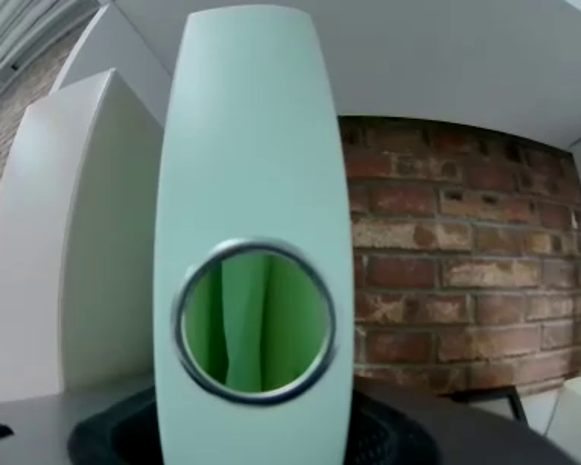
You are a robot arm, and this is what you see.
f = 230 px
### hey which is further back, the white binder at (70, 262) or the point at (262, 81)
The point at (262, 81).

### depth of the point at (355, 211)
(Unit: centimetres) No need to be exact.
38 cm.

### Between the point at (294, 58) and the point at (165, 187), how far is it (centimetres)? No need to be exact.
6 cm.

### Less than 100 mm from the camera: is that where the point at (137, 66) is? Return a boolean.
False

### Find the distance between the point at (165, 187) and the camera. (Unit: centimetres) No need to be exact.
6 cm.

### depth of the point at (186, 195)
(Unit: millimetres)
58 mm.

